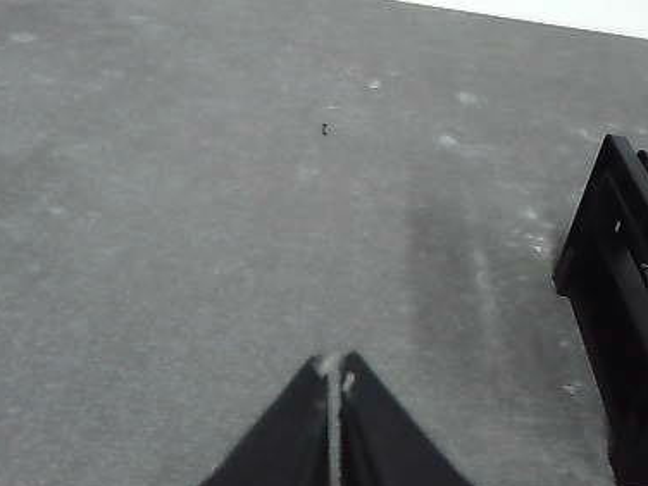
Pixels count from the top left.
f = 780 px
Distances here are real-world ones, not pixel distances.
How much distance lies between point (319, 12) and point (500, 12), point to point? The distance is about 6.8 in.
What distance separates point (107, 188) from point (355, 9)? They're about 14.3 in apart.
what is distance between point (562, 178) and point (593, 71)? Somewhere around 8.1 in.
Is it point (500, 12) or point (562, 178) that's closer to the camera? Point (562, 178) sits closer.
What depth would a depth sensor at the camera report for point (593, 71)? Approximately 24.5 in.
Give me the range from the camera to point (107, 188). That's 15.2 in.
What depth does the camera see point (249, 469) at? Approximately 3.5 in.
